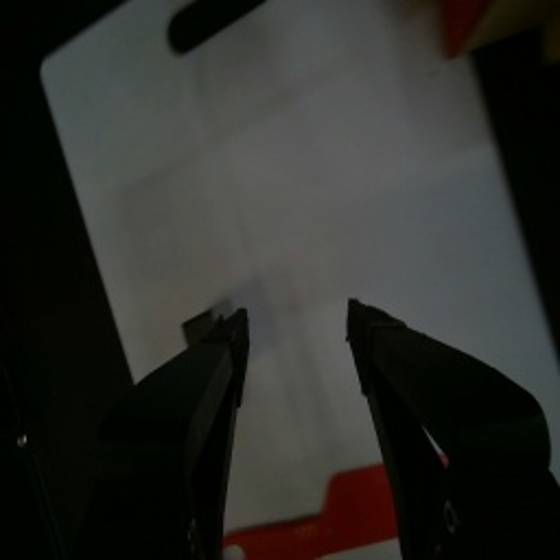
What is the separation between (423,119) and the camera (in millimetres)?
216

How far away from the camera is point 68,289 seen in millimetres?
256

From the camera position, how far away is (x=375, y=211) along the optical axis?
223 millimetres

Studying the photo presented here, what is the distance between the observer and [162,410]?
0.255 ft

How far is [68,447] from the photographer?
264 millimetres

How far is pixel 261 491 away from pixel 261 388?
56mm

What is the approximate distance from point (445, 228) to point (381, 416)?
0.139 meters

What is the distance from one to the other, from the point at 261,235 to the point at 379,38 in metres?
0.122

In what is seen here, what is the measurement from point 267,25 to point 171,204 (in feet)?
0.368

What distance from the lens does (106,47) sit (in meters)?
0.243

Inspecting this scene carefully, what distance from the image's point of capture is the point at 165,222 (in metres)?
0.242

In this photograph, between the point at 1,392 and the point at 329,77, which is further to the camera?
the point at 1,392

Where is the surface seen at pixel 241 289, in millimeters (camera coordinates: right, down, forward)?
(-28, 5, 237)

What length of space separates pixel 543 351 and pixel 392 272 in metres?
0.101

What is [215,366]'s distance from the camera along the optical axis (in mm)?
96

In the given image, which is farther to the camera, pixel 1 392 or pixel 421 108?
pixel 1 392

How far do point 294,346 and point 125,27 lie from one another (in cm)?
20.6

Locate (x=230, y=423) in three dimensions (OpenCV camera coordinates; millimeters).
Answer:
(-17, 36, 115)

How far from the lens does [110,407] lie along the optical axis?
25.6cm

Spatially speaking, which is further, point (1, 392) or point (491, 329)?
point (1, 392)

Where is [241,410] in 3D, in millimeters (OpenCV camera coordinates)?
(-29, 69, 242)
